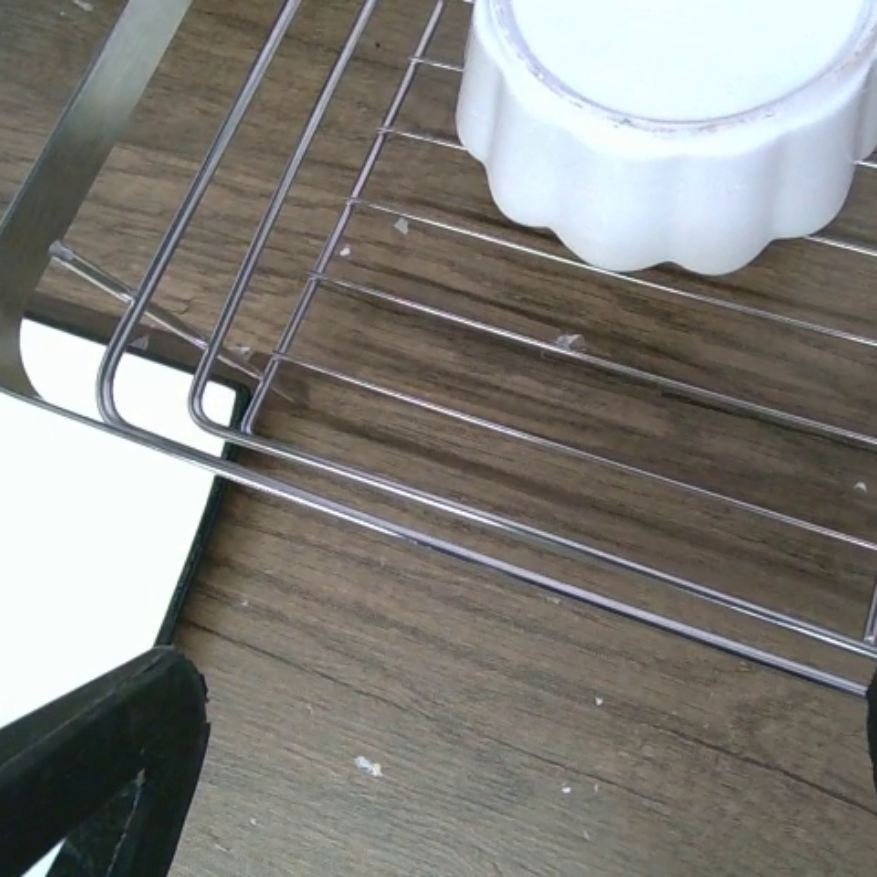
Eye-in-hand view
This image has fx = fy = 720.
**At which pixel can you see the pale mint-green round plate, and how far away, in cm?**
The camera can't see the pale mint-green round plate from here.

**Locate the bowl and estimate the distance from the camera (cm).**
675,128, 18.5 cm

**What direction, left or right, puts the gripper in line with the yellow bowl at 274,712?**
I can't answer that: there isn't a yellow bowl in the photo.

